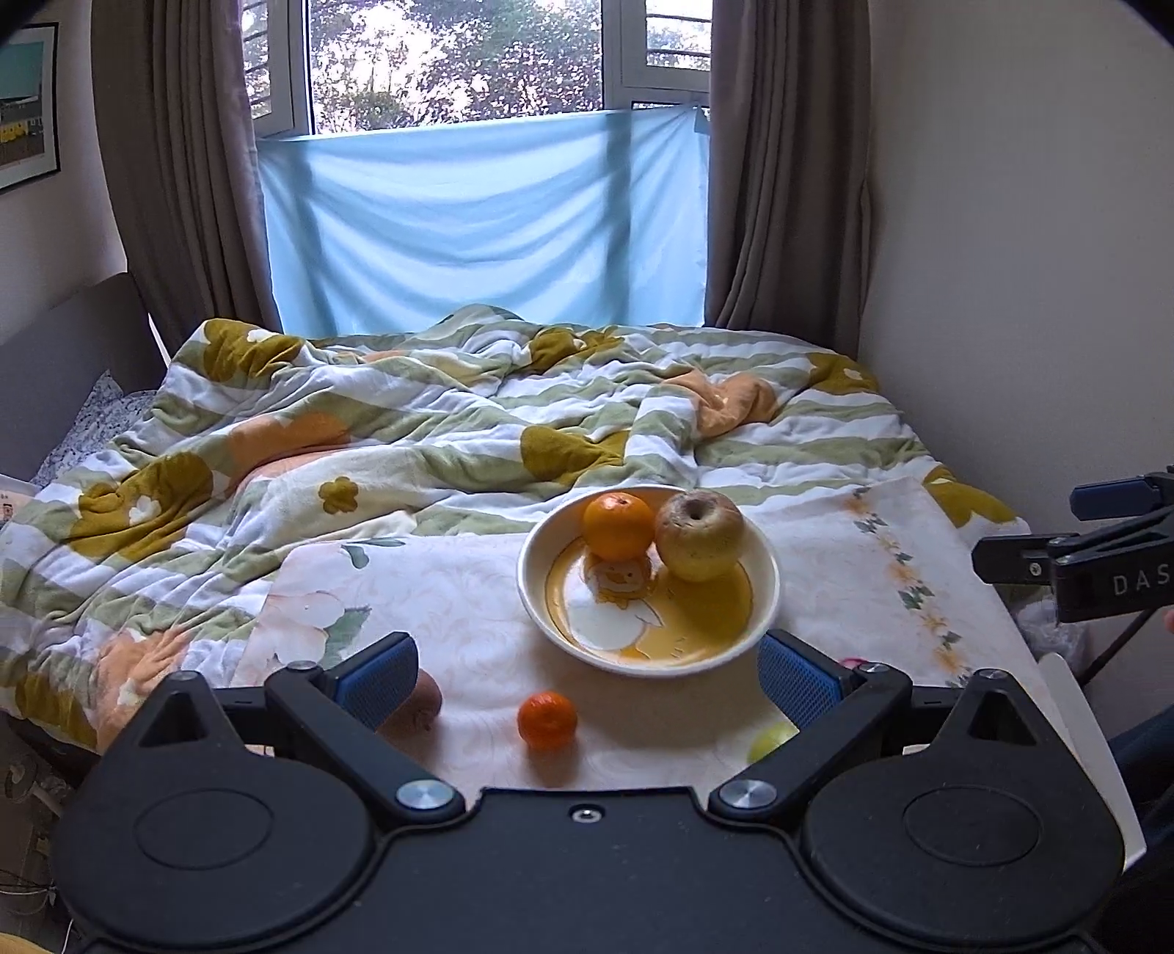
(1) Suppose the cream bowl near (764, 588) gets flicked horizontally so it crosses the whole picture before leaving. Does it go left or right?
A. left
B. right
Solution: A
(2) If pixels are streamed from the bottom row upward, does the small mandarin near (547, 720) arrive before the wrinkled yellow apple near (699, 536)?
A. no
B. yes
Solution: B
